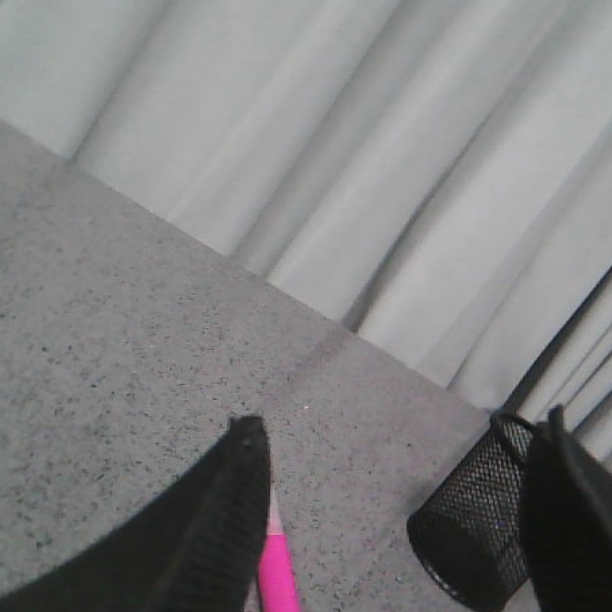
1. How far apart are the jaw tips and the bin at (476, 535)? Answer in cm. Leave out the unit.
33.4
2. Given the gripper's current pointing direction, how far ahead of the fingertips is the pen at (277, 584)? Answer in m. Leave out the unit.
0.144
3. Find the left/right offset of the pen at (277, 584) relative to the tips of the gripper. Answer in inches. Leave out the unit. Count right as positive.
-2.2
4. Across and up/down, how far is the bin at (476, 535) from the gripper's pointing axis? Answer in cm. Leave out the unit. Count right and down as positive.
4.9, 22.8
